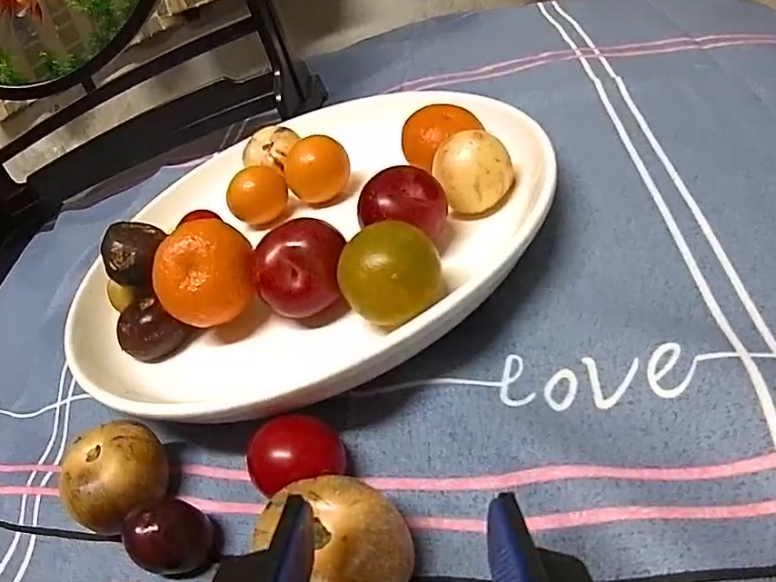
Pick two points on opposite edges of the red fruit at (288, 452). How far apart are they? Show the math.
True size ~ 3.1 cm
Opposite edges: (247, 465), (337, 437)
Apparent size = sqrt((337 - 247)**2 + (465 - 437)**2) = 94 px
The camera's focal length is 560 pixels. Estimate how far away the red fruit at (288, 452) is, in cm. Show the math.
Depth = focal length * true size / apparent size = 560 * 3.1 / 94 = 18.5 cm
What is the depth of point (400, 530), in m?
0.144
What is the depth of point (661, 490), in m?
0.142
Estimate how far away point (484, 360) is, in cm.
19.6
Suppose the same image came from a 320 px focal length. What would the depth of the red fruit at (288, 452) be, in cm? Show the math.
Depth = focal length * true size / apparent size = 320 * 3.1 / 94 = 10.6 cm
